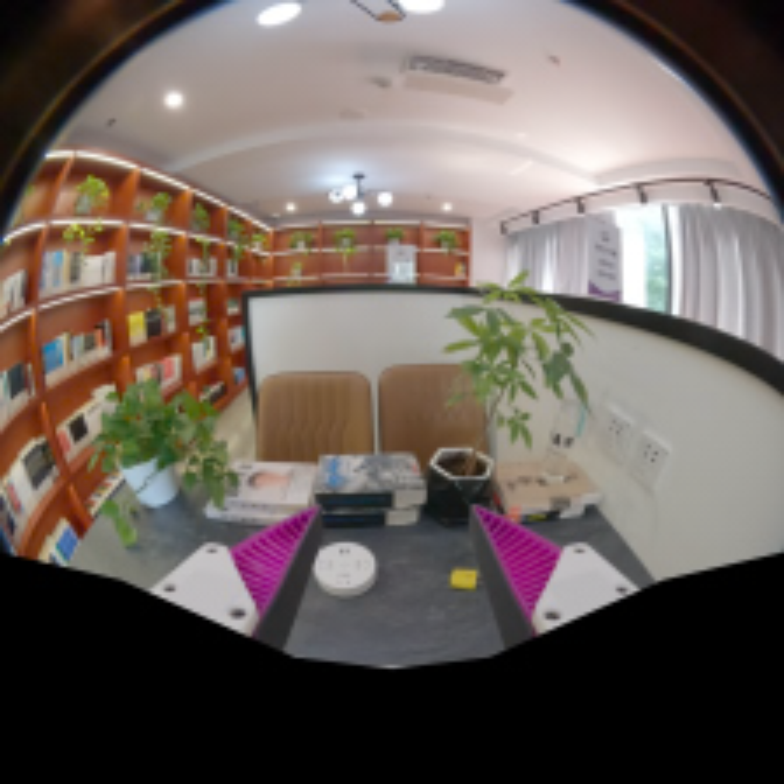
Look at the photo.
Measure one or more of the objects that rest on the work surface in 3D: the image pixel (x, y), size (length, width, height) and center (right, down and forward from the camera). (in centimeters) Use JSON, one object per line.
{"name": "yellow block", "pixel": [460, 579], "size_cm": [4.1, 2.4, 2.1], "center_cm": [11.3, 30.1, 40.8]}
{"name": "white round device", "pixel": [348, 568], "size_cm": [9.3, 9.3, 3.1], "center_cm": [-7.4, 28.8, 42.8]}

